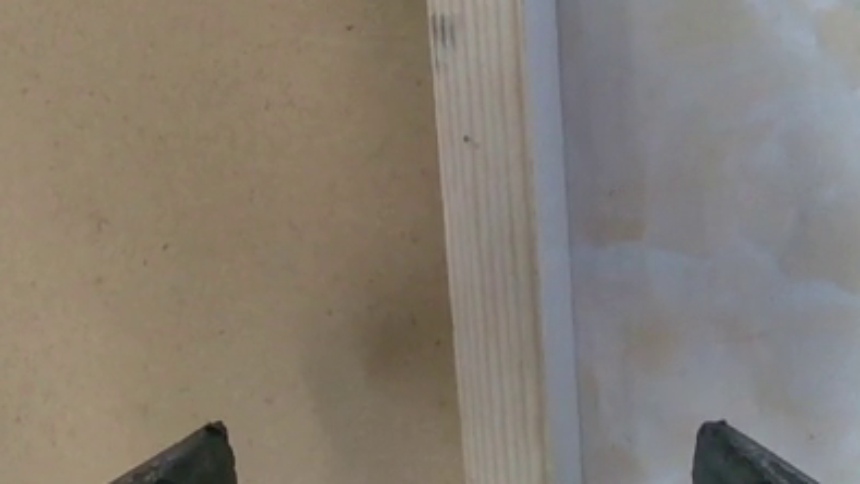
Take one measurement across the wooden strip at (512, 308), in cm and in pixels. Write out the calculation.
True size ≈ 2.0 cm
Endpoints: (453, 312), (568, 305)
Size in the image = √((568 − 453)² + (312 − 305)²) = 115 px
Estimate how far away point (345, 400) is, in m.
0.184
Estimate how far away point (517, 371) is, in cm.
15.8
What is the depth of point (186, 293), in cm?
19.1
